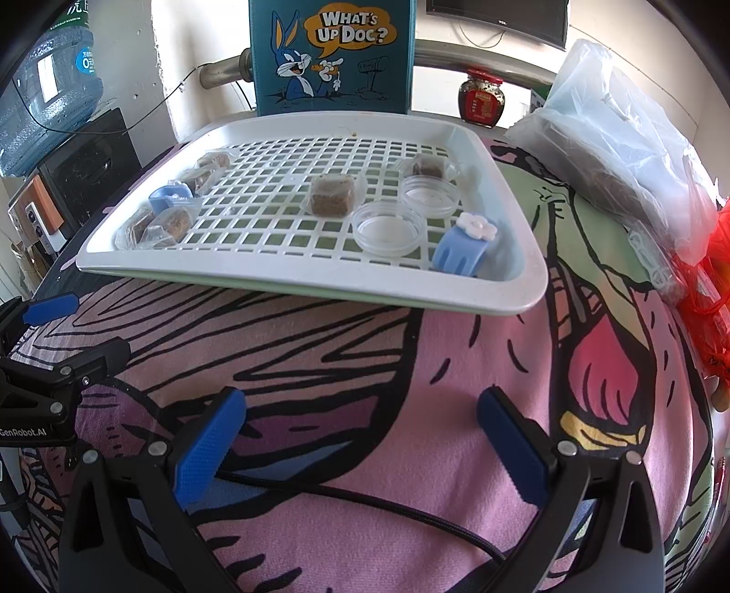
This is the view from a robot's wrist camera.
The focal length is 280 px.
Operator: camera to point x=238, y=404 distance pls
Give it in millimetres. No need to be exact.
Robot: 99
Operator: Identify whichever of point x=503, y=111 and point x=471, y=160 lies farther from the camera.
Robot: point x=503, y=111
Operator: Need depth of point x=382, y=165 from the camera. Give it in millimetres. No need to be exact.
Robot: 218
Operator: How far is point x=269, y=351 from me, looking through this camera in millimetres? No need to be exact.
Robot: 128
